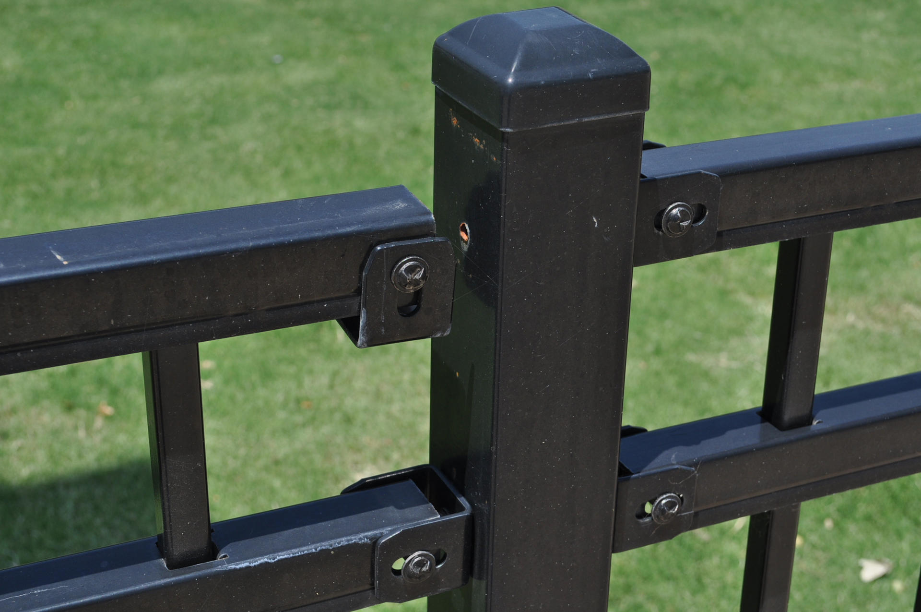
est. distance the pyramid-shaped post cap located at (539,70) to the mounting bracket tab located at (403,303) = 88 mm
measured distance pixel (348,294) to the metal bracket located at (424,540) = 103 mm
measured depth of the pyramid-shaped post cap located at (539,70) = 503 mm
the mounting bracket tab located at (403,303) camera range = 517 mm
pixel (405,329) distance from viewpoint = 520 mm
